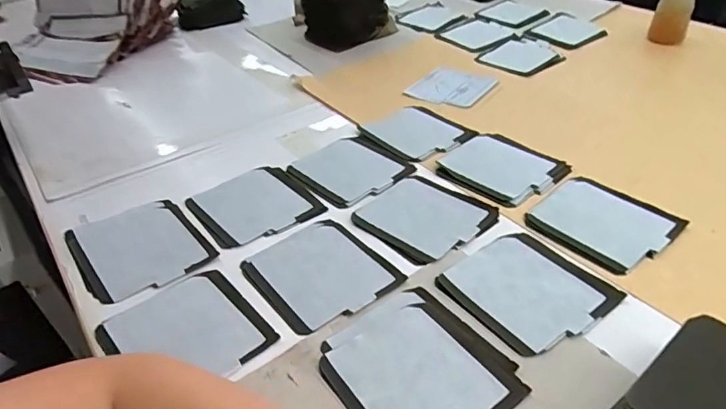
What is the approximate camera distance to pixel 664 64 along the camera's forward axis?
34.02 inches

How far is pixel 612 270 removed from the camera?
1.673 ft

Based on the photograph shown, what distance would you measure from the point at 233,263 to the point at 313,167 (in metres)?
0.208

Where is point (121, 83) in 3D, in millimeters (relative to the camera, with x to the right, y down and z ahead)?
(-457, -229, 934)

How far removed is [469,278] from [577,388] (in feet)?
0.496

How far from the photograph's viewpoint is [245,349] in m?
0.453

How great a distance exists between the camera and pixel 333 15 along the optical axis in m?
1.033

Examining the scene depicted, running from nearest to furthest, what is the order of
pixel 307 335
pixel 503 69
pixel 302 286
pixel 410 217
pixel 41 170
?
pixel 307 335 → pixel 302 286 → pixel 410 217 → pixel 41 170 → pixel 503 69

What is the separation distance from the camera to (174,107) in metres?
1.031

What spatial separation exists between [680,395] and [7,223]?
97.4 cm

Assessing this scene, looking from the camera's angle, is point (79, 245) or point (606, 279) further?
point (79, 245)

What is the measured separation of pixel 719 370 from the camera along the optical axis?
35.7 centimetres

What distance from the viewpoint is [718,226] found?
0.547 metres

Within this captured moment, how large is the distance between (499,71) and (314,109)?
1.170 feet

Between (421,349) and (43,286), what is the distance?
629mm

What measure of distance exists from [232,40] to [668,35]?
2.871 ft

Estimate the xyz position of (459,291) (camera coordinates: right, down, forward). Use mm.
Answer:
(102, 92, 503)

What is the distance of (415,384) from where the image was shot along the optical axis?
0.411 metres

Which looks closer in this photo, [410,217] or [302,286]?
[302,286]

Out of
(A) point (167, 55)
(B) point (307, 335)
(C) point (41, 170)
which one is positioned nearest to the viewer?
(B) point (307, 335)

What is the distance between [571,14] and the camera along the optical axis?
1.061m

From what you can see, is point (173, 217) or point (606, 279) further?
point (173, 217)

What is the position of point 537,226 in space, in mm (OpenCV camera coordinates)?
(210, 27, 574)
